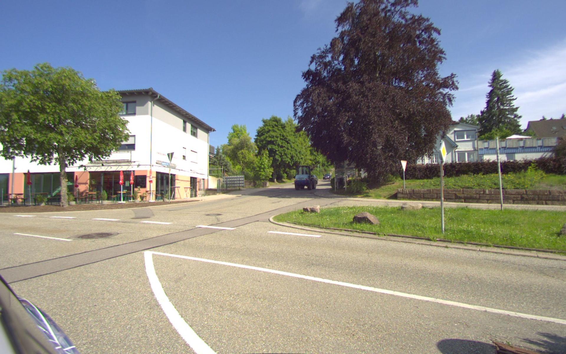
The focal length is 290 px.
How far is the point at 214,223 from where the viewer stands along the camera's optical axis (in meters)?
12.0

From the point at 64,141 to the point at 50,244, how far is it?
11.4 meters

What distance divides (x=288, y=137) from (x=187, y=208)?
1208 inches

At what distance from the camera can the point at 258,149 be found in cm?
4836

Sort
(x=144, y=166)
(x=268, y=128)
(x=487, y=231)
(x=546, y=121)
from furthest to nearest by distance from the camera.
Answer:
(x=546, y=121), (x=268, y=128), (x=144, y=166), (x=487, y=231)

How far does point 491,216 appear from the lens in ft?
33.5

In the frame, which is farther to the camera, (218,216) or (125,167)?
(125,167)

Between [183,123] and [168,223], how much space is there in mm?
20733

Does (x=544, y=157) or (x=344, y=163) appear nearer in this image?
(x=344, y=163)

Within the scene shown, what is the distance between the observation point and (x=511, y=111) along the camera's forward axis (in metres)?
64.3

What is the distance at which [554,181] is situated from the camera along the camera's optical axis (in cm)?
1989

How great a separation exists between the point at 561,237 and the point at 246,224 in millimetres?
9217

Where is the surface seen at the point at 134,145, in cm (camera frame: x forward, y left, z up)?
(2452, 1204, 246)

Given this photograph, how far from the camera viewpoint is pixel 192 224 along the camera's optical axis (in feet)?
37.3

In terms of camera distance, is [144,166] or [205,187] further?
[205,187]

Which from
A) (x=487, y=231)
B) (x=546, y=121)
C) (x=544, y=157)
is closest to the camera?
(x=487, y=231)

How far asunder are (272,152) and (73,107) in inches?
1314

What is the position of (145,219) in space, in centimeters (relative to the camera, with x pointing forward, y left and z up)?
(1310, 593, -190)

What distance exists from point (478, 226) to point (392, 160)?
12.9 metres

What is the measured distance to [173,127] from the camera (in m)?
28.5

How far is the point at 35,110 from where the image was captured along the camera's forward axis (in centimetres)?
1624

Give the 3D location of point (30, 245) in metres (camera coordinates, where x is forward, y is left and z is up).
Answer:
(7.64, 6.45, -1.76)

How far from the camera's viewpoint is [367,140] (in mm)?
21288
